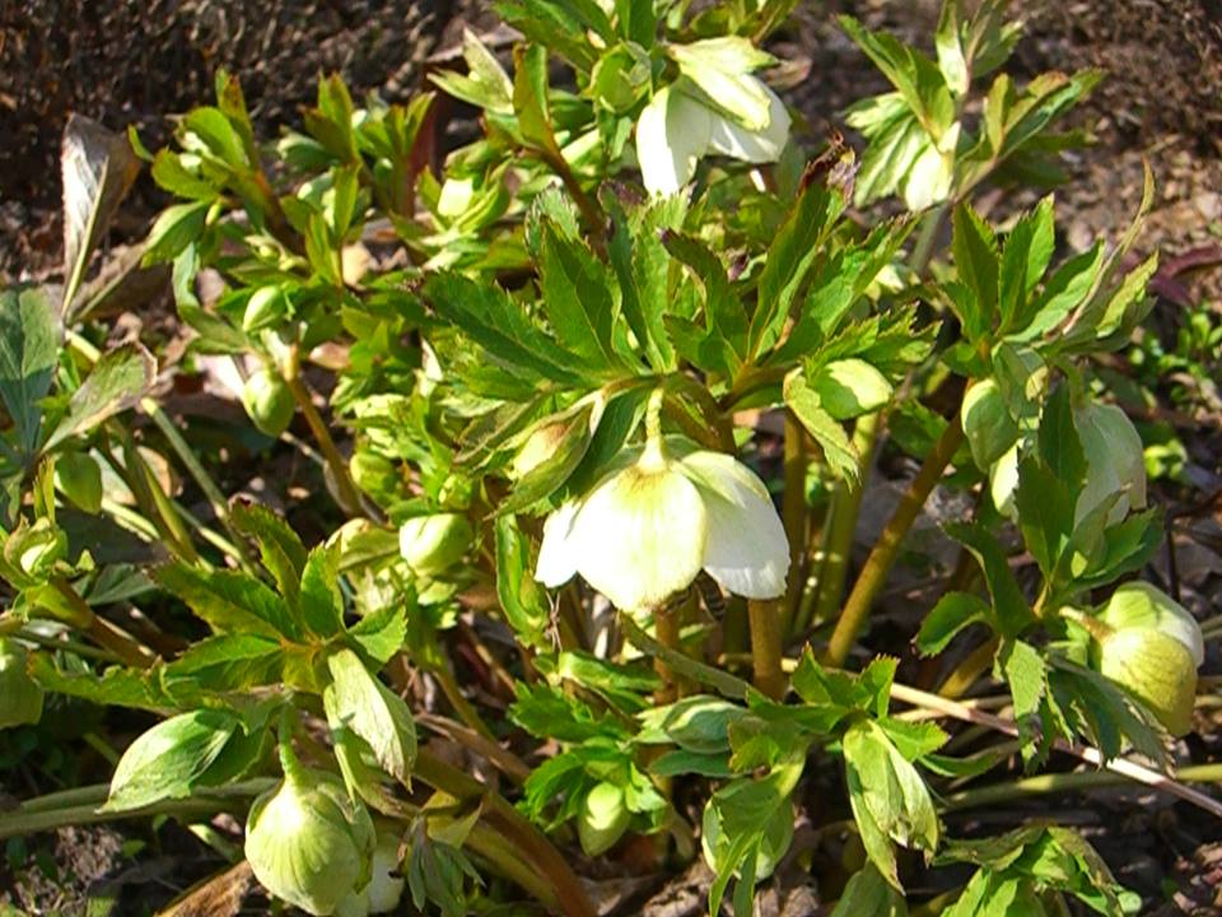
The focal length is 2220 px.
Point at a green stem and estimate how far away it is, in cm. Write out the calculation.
Location: (890, 545)
Edges: (829, 662), (956, 415)
Span in pixels = sqrt((956 - 829)**2 + (662 - 415)**2) = 278 px
Real span ~ 7.2 cm
Depth = focal length * real span / span in pixels = 2220 * 7.2 / 278 = 57.5 cm
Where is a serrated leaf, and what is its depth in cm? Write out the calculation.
Location: (91, 190)
Edges: (65, 315), (101, 126)
Span in pixels = sqrt((101 - 65)**2 + (315 - 126)**2) = 192 px
Real span ~ 6.0 cm
Depth = focal length * real span / span in pixels = 2220 * 6.0 / 192 = 69.4 cm
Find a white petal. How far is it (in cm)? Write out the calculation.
Location: (740, 527)
Edges: (710, 452), (768, 597)
Span in pixels = sqrt((768 - 710)**2 + (597 - 452)**2) = 156 px
Real span ~ 3.2 cm
Depth = focal length * real span / span in pixels = 2220 * 3.2 / 156 = 45.5 cm
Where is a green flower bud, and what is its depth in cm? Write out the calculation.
Location: (1150, 651)
Edges: (1116, 590), (1190, 729)
Span in pixels = sqrt((1190 - 1116)**2 + (729 - 590)**2) = 157 px
Real span ~ 3.7 cm
Depth = focal length * real span / span in pixels = 2220 * 3.7 / 157 = 52.3 cm
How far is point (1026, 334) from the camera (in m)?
0.515
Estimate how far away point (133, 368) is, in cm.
60.4
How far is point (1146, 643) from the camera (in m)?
0.517
